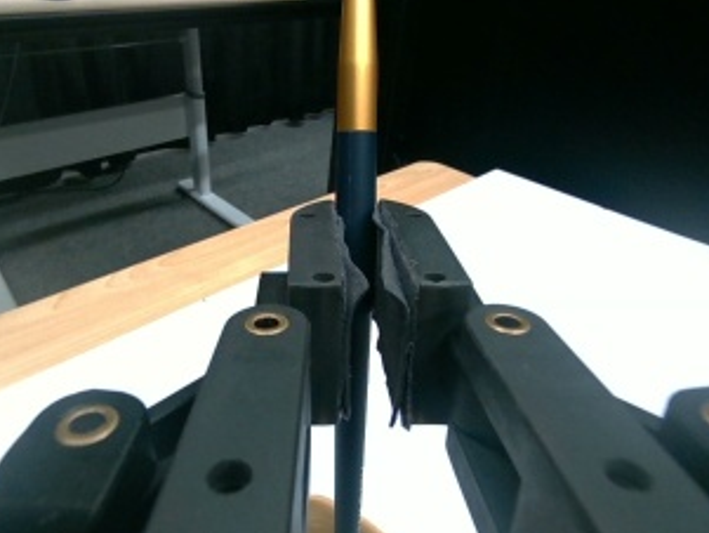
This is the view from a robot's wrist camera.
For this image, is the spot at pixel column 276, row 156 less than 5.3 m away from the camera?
yes
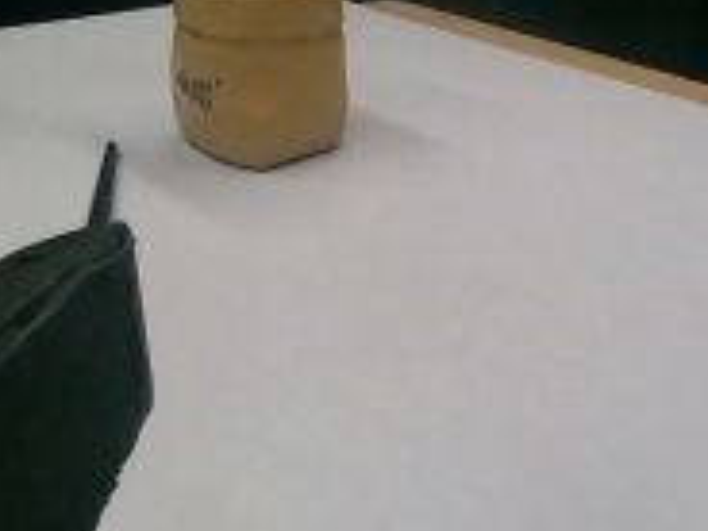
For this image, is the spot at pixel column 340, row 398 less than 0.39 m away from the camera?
yes
